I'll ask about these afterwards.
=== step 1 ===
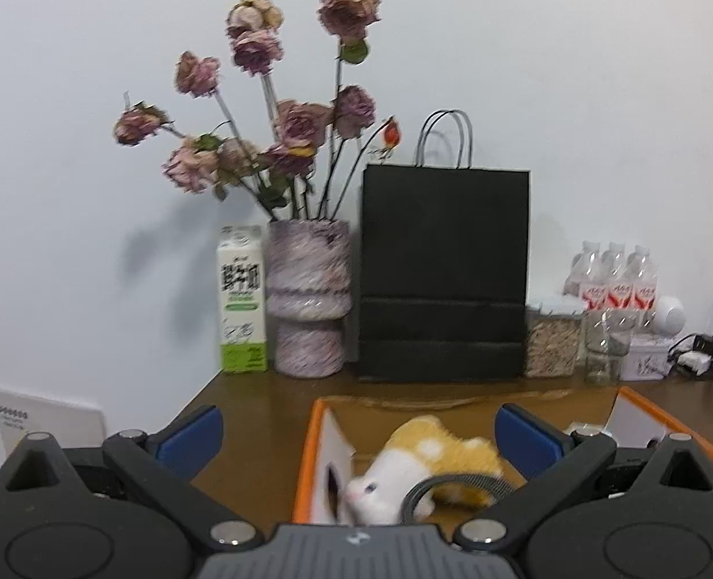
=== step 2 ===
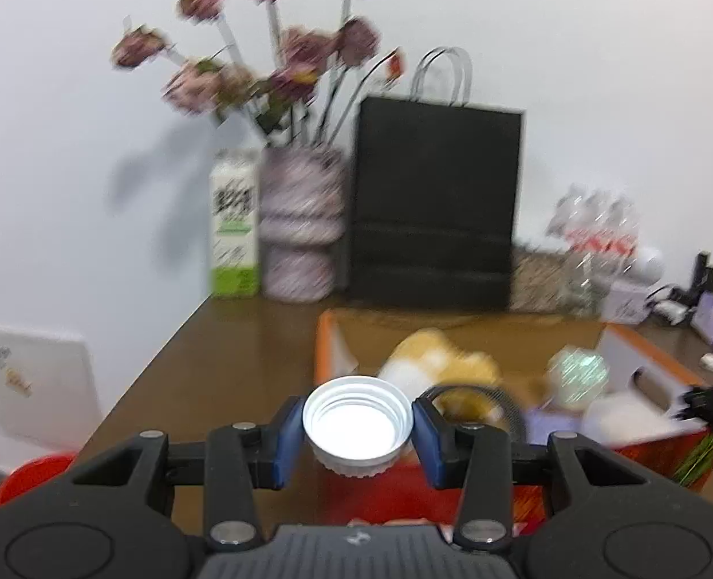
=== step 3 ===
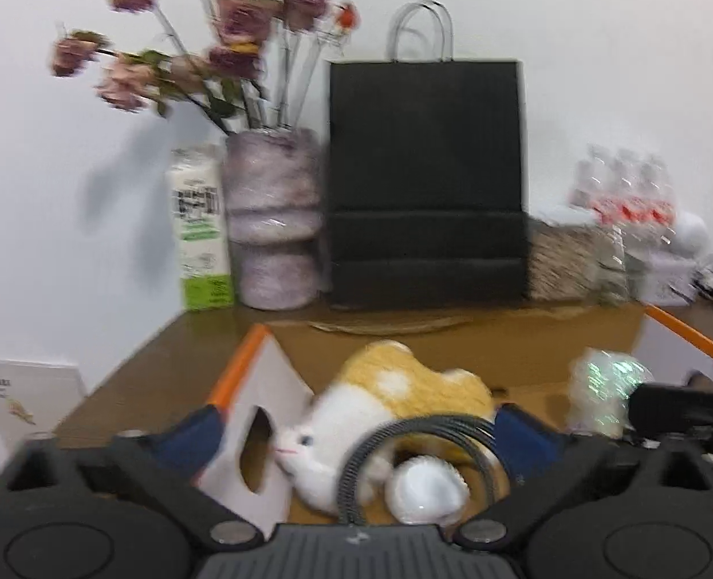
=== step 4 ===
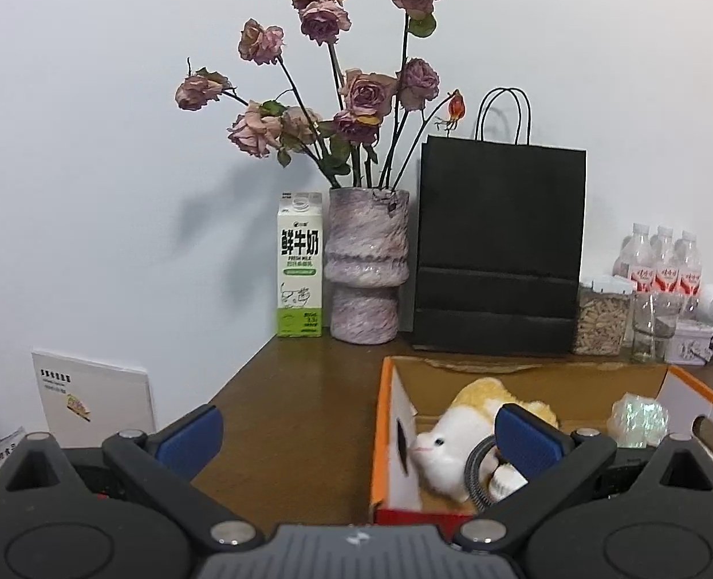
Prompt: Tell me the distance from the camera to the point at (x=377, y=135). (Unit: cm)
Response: ~55.4 centimeters

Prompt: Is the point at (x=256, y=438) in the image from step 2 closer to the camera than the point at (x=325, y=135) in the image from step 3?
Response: yes

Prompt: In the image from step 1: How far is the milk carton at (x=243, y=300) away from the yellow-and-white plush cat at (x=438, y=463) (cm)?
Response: ~43.2 centimeters

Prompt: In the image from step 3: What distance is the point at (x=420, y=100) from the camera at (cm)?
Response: ~49.4 centimeters

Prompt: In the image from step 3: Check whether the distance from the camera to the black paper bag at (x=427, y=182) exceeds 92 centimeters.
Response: no

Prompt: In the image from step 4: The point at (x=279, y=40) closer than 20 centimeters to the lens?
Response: no

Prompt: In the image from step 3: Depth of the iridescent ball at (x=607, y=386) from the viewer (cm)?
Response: ~23.5 centimeters

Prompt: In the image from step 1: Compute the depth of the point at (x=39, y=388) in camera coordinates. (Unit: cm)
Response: ~80.9 centimeters

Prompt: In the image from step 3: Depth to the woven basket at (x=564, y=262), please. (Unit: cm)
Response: ~53.6 centimeters

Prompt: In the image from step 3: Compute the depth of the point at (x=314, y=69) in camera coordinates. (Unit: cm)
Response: ~57.2 centimeters

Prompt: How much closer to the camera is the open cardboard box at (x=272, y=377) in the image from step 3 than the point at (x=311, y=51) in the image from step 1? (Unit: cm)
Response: 40.2 centimeters

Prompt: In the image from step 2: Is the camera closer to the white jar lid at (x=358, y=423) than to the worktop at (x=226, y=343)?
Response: yes

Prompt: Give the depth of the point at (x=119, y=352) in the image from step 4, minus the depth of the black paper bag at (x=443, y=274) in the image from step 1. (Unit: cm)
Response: 25.7 centimeters

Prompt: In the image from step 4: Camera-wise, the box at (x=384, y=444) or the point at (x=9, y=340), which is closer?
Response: the box at (x=384, y=444)

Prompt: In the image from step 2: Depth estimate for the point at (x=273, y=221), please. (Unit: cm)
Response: ~63.2 centimeters

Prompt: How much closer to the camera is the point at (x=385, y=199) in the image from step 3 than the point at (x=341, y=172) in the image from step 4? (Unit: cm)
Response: 9.2 centimeters

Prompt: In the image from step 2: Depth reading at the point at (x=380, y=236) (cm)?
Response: ~64.1 centimeters

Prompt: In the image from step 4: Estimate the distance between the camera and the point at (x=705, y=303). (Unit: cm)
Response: ~61.6 centimeters

